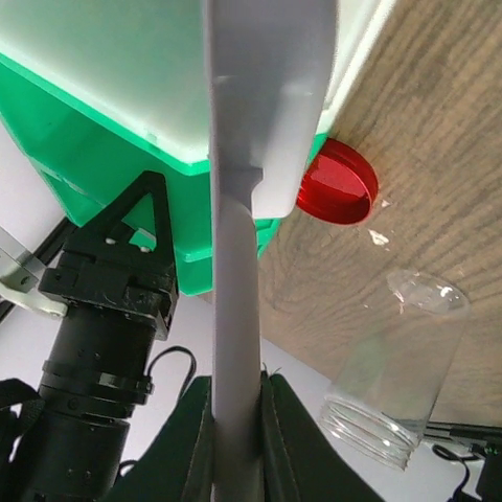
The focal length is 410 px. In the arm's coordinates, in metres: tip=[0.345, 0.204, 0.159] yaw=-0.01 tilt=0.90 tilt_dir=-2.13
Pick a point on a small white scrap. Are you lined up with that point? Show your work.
Small white scrap: pixel (379, 240)
Going straight down, the gripper lands at: (468, 27)
Offset right in the image ≈ 0.020 m (as if seen from straight overhead; perspective puts the point's pixel left of the landing spot)
Offset up in the image ≈ -0.157 m
Image right, in the arm's axes = (cos(yaw), sin(yaw)) = (cos(-0.01), sin(-0.01)) = (1.000, -0.010)
Image up, in the arm's axes = (-sin(yaw), cos(yaw)) = (0.010, 1.000)
Move = offset right × image right + offset up × image up = 0.020 × (1.000, -0.010) + (-0.157) × (0.010, 1.000) = (0.018, -0.157) m
Target = tip + move = (0.345, 0.204) + (0.018, -0.157) = (0.363, 0.047) m
Distance to move = √(0.018² + (-0.157)²) = 0.158 m
Lined up (within 0.02 m)? 0.158 ≥ 0.02, so no
